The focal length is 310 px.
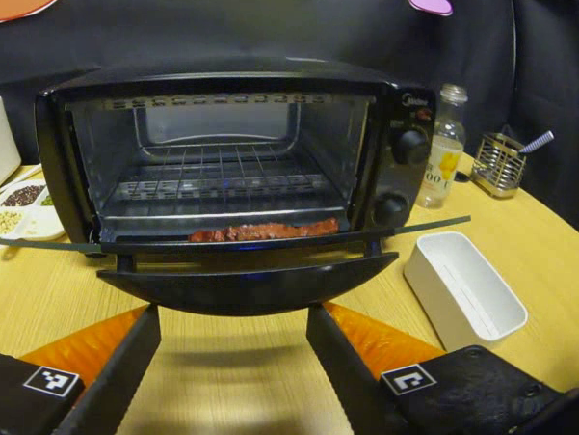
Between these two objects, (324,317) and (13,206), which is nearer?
(324,317)

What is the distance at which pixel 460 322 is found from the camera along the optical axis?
202mm

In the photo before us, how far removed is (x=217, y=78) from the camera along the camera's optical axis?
6.93 inches

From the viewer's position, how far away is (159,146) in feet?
1.309

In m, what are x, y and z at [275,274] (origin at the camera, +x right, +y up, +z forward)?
(-0.005, -0.024, 0.114)

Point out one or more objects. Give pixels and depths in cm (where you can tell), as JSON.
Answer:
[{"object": "oven door", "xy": [240, 247]}, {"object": "smooth white rectangular dish", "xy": [463, 290], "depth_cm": 26.4}, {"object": "boxy black electric oven", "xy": [230, 153]}]

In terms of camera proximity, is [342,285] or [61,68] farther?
[61,68]

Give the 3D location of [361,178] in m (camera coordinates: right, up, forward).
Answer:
(0.063, 0.036, 0.260)

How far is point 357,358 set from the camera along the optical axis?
0.332 feet

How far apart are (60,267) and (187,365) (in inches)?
6.89

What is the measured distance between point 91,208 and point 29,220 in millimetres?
139

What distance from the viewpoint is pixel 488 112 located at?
0.710 meters

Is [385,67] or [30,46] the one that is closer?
[30,46]

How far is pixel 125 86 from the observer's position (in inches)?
6.38

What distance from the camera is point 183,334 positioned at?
0.216 meters

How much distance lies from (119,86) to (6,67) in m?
0.464

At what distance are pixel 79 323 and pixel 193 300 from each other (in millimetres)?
178

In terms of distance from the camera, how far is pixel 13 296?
19.6 centimetres
